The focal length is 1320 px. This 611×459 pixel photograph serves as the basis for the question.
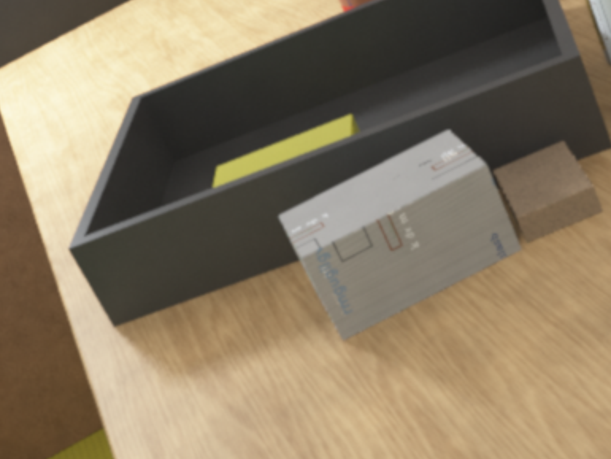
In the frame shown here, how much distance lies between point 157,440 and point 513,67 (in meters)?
0.47

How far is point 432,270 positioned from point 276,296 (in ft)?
0.47

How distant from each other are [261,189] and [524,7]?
36.3 centimetres

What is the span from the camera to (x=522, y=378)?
747mm

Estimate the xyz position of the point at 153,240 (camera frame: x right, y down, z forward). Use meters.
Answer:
(-0.114, 0.008, 0.988)

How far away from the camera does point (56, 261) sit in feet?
3.92

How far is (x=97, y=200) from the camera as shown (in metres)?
1.06

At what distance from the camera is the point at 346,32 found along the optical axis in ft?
3.96

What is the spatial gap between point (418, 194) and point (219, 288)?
22.2 centimetres

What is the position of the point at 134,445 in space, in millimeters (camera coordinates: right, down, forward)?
(-112, 141, 862)

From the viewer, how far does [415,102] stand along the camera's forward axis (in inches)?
45.33

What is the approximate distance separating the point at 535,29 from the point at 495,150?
0.28 metres

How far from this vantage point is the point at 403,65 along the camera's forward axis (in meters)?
1.22

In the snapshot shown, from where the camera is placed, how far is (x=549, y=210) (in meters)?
0.86

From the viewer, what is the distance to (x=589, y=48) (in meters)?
1.10

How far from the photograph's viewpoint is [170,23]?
1.74 metres

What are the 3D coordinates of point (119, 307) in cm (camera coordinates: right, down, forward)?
(-14.3, 6.0, 101.7)
